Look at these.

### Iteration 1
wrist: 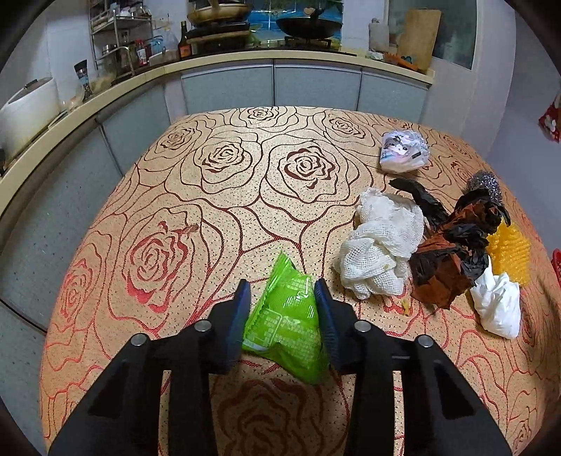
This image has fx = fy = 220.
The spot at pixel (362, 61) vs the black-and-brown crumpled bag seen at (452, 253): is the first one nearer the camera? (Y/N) N

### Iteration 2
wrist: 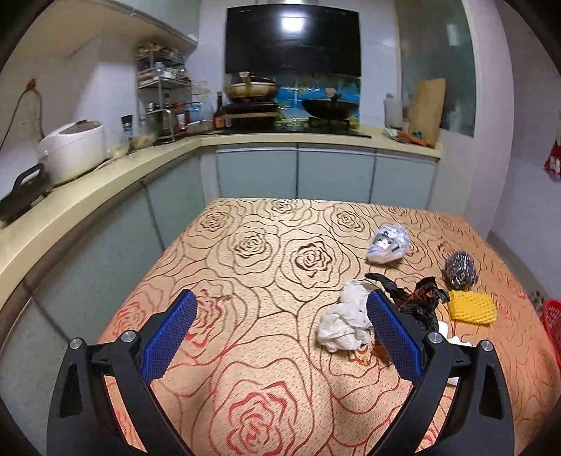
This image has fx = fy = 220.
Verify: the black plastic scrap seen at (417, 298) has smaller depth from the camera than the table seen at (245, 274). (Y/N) Y
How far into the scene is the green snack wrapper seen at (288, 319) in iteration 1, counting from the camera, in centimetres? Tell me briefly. It's about 10.3 centimeters away.
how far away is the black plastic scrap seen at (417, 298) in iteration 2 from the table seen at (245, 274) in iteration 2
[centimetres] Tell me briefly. It comes to 21.1 centimeters.

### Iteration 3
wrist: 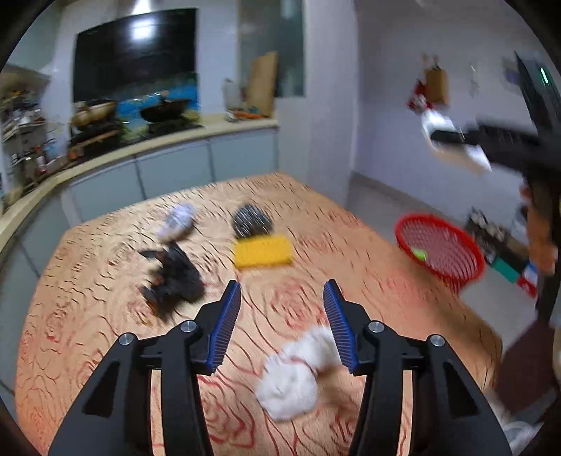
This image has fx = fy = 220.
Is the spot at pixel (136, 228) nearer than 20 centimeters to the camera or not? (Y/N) N
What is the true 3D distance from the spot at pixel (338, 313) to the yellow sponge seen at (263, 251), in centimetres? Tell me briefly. Looks like 20.5 centimeters.
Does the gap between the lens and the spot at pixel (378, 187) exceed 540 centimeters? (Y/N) N
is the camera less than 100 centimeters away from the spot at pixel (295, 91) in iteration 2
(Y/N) N
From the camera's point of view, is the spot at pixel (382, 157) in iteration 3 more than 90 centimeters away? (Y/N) Y

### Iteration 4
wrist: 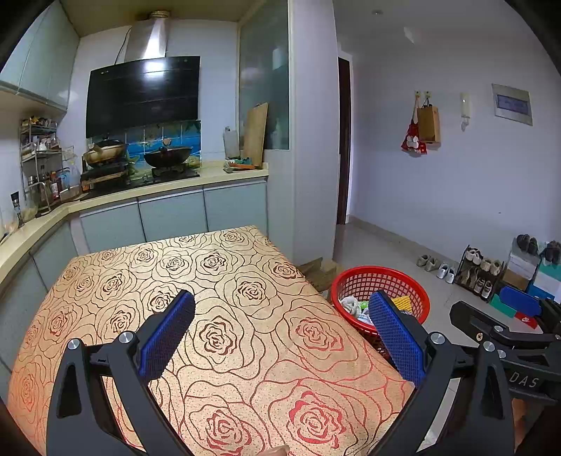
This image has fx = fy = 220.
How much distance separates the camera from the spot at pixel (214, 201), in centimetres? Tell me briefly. Close to 114.7 centimeters.
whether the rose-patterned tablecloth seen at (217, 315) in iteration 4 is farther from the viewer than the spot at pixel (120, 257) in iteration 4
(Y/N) N
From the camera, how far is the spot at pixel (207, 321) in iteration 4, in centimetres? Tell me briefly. Somewhere near 31.6 centimeters.
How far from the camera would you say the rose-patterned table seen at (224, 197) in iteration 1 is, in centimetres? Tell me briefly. Roughly 19.1 centimeters.
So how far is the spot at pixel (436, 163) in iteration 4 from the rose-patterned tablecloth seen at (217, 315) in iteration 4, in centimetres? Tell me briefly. Roughly 205.4 centimeters in a straight line.
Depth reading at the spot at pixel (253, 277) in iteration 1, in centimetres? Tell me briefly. 13.9 centimeters from the camera.
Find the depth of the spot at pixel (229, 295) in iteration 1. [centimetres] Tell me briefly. Close to 13.1 centimeters.
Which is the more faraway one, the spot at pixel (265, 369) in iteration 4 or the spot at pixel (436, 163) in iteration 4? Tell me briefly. The spot at pixel (436, 163) in iteration 4 is farther.
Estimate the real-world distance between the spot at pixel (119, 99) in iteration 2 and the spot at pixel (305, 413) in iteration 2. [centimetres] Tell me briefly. Roughly 123.5 centimeters.
